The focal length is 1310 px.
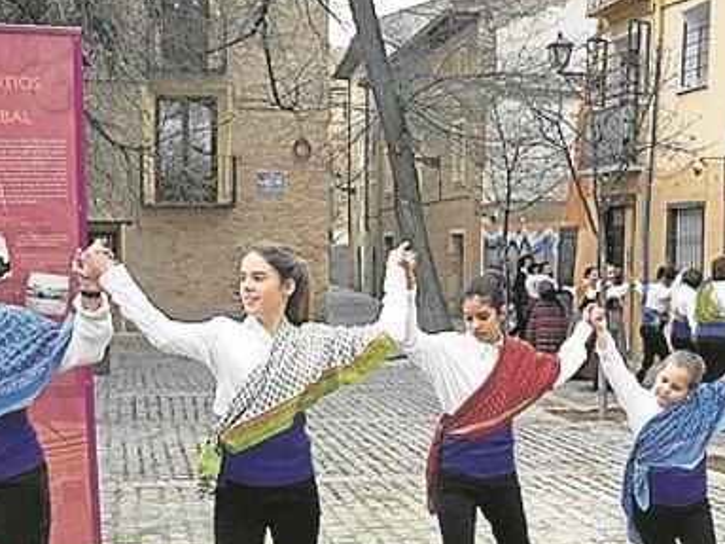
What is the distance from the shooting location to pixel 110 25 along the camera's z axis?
1602cm

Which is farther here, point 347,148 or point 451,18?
point 451,18

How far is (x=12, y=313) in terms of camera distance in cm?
468

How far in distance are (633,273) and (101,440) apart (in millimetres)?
11102

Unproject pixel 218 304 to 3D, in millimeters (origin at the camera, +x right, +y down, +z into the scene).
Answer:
(-3007, 695, 28226)

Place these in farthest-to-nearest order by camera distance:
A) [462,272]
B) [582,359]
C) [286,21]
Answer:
[462,272]
[286,21]
[582,359]

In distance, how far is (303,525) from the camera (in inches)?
177

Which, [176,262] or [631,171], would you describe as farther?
[176,262]

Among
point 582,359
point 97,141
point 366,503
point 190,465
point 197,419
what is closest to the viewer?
point 582,359

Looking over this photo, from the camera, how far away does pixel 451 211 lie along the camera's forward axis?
36.8 m

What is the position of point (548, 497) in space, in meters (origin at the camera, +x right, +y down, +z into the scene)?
(1.30, 1.58, 9.05)

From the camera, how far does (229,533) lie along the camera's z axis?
14.5 ft

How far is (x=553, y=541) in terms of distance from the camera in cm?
765

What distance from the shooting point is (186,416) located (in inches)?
565

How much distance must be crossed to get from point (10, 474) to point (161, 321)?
738 mm

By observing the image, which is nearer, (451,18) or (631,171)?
(631,171)

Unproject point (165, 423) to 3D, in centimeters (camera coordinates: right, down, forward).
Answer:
(-200, 156, 1367)

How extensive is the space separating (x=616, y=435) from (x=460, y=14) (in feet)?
64.9

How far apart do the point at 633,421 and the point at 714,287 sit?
7256 millimetres

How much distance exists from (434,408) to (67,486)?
7891 mm

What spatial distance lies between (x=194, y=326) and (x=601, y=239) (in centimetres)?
1076

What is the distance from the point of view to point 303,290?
4.62 m

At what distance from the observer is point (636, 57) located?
796 inches
